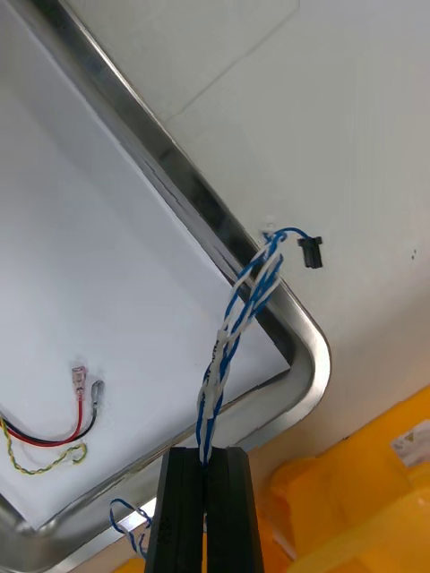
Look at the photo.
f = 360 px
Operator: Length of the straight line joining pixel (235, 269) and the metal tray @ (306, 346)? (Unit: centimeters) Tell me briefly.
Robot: About 5.5 centimeters, straight-line.
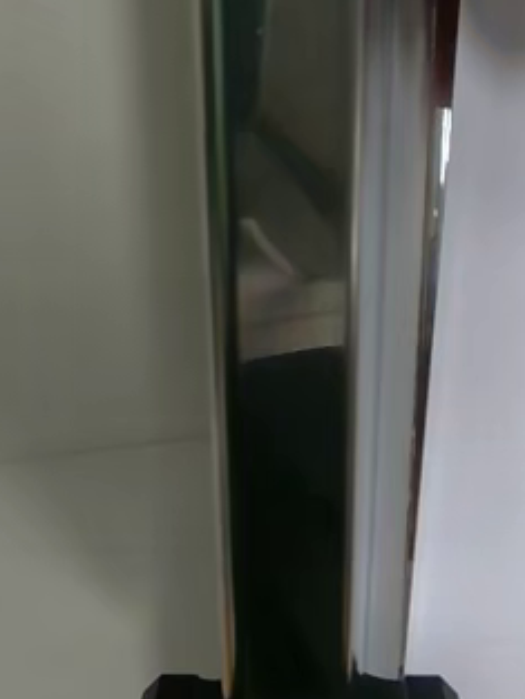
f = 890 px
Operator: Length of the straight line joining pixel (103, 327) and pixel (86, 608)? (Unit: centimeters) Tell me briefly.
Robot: About 3.9 centimeters, straight-line.
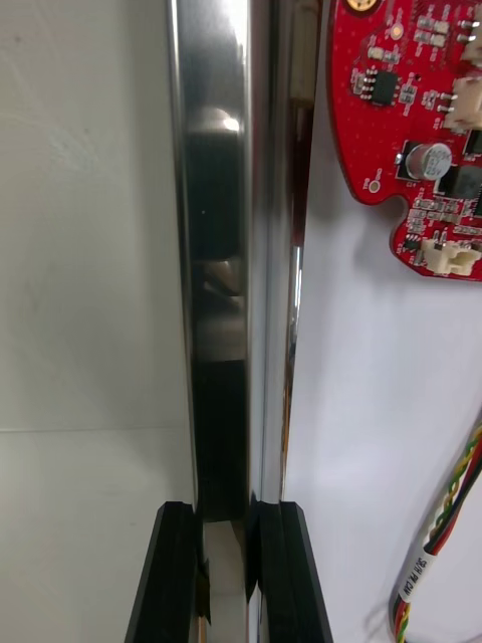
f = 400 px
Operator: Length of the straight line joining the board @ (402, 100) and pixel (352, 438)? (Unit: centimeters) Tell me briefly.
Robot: About 8.3 centimeters, straight-line.
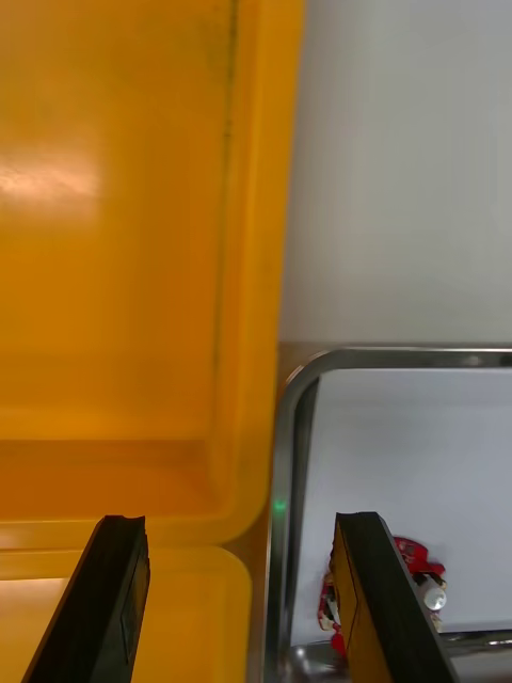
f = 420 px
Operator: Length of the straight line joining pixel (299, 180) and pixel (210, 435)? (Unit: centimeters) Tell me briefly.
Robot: About 15.6 centimeters, straight-line.
